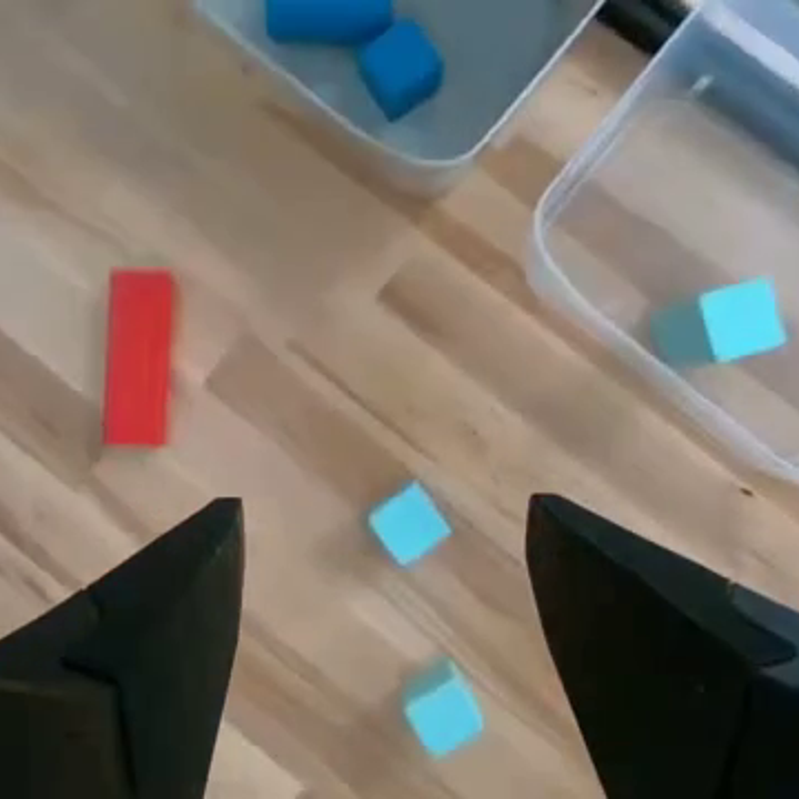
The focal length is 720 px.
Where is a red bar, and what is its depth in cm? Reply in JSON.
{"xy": [138, 354], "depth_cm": 37.5}
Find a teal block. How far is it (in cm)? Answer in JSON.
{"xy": [740, 322], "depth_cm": 31.1}
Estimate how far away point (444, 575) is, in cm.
37.6
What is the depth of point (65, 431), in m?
0.390
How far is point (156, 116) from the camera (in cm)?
38.9
